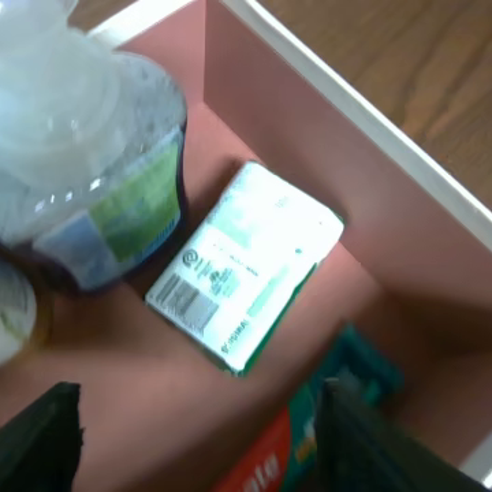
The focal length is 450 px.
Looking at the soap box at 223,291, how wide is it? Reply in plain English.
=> The physical width of the soap box at 223,291 comes out to 2.0 inches.
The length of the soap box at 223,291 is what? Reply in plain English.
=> The longest visible dimension of the soap box at 223,291 is 3.3 inches.
